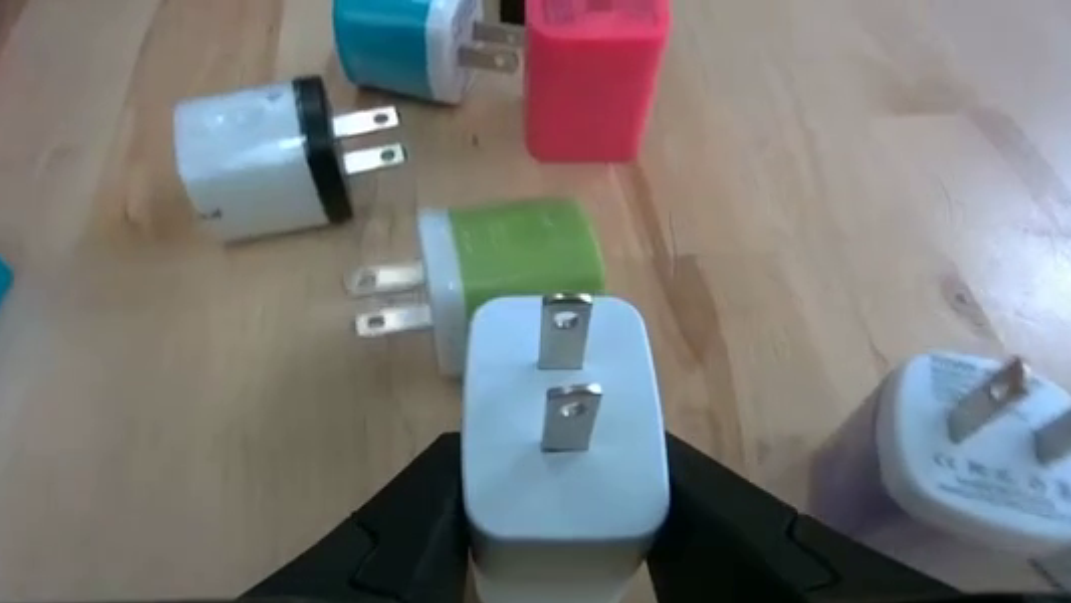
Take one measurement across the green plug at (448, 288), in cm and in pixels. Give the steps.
Real size ≈ 5.5 cm
Edges: (364, 337), (582, 211)
Size in the image = √((582 − 364)² + (337 − 211)²) = 252 px
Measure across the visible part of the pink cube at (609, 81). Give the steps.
Real size ≈ 3.3 cm
Edges: (525, 81), (658, 81)
Size in the image = 658 − 525 = 133 px
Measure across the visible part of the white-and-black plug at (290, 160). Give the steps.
Real size ≈ 3.3 cm
Edges: (276, 84), (304, 228)
Size in the image = √((304 − 276)² + (228 − 84)²) = 147 px
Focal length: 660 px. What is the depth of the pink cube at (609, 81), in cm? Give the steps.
Depth = focal length × real size ÷ size in the image = 660 × 3.3 ÷ 133 = 16.4 cm
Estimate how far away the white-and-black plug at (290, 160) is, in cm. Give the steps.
Depth = focal length × real size ÷ size in the image = 660 × 3.3 ÷ 147 = 14.8 cm
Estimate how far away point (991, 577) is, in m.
0.12
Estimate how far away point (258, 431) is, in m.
0.14
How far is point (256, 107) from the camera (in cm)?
14.7
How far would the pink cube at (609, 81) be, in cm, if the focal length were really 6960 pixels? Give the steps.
Depth = focal length × real size ÷ size in the image = 6960 × 3.3 ÷ 133 = 172.7 cm
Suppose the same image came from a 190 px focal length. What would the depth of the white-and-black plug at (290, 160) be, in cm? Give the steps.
Depth = focal length × real size ÷ size in the image = 190 × 3.3 ÷ 147 = 4.3 cm
